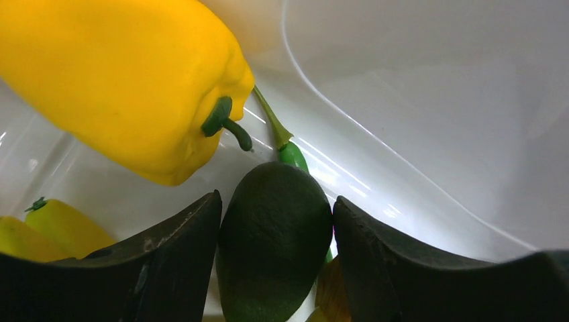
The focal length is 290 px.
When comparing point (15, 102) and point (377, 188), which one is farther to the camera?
point (377, 188)

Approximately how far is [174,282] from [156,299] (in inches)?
0.50

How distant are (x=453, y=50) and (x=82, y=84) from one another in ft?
0.745

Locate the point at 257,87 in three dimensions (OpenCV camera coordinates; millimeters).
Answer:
(-12, -42, 160)

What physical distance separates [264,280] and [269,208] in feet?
0.097

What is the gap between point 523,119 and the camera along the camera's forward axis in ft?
0.782

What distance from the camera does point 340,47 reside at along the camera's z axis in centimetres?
18.1

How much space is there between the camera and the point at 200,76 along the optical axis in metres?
0.097

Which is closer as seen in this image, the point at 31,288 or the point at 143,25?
the point at 31,288

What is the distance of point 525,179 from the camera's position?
0.251 m

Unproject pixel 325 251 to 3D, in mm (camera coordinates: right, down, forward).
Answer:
(21, 39, 130)

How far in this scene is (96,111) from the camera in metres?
0.091

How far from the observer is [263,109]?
16.6cm

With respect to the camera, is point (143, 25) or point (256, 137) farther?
point (256, 137)

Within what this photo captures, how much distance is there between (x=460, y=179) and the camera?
22.8 cm

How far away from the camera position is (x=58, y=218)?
128 millimetres

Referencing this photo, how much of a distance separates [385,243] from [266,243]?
0.169 ft

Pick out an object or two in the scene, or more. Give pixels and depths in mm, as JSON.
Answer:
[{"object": "slim green chili", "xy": [292, 154], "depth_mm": 167}, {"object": "yellow bell pepper", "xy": [127, 80], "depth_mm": 91}, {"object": "dark green oval toy fruit", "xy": [272, 255], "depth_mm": 118}]
